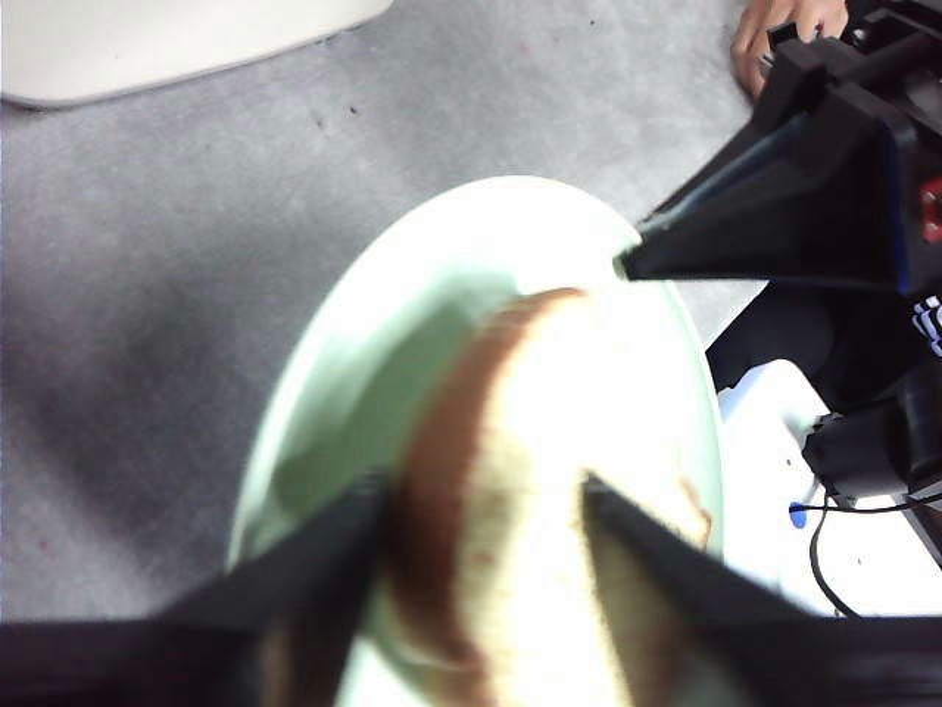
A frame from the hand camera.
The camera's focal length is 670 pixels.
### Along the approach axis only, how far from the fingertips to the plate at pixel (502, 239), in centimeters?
Approximately 6.2 cm.

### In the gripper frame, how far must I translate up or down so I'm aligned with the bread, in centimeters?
Down by 1.5 cm.

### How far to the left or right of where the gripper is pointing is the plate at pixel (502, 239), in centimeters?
Right by 0.6 cm.

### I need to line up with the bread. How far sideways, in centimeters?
Right by 0.7 cm.

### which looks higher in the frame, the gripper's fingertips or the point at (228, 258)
The point at (228, 258).

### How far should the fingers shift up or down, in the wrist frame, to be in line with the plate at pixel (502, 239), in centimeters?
Up by 3.8 cm.

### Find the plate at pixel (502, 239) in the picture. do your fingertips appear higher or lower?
Lower.

